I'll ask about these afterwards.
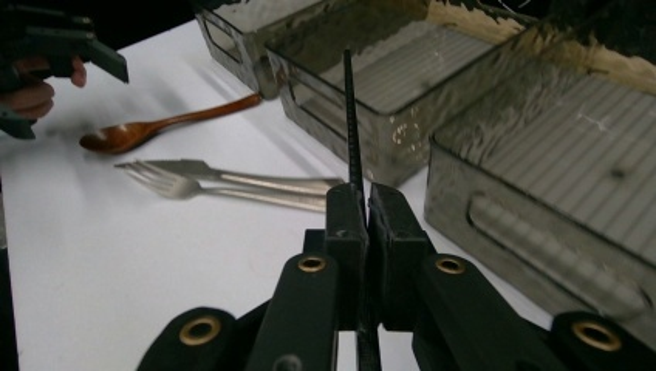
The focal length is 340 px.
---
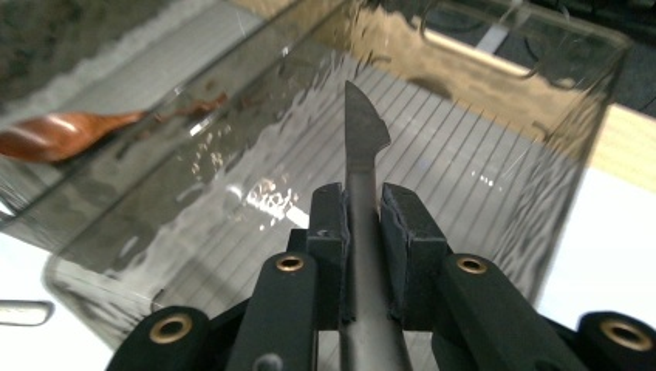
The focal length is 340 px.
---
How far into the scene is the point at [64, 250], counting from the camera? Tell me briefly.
Roughly 12.6 cm.
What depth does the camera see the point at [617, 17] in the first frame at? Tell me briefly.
29.0 cm.
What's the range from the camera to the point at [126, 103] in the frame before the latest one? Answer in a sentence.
I'd say 40.7 cm.
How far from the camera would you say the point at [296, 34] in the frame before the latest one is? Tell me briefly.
31.6 cm.
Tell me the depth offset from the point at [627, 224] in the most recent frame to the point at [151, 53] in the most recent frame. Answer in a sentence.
That's about 9.4 cm.
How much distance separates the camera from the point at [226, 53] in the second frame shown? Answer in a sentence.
The depth is 17.9 cm.
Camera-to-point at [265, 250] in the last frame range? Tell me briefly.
Roughly 20.2 cm from the viewpoint.
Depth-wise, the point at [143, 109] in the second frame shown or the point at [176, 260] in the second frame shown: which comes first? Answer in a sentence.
The point at [176, 260] in the second frame shown is closest.
